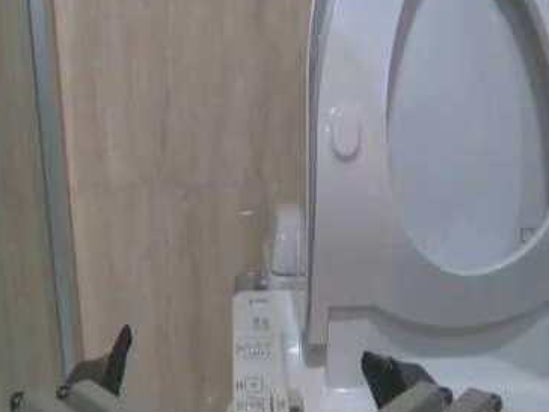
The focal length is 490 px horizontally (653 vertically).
Prompt: The spot at (213, 261) is how far from the camera?
Response: 95.1 centimeters.

Prompt: Work out how far the spot at (142, 295) is from the camera's viewpoint.
Response: 95.1 centimeters.

Prompt: What is the depth value of the spot at (121, 116)?
Response: 89.1 centimeters.

Prompt: Identify whichever of the spot at (312, 249) and the spot at (97, 159) lies farther from the camera.
Response: The spot at (97, 159).

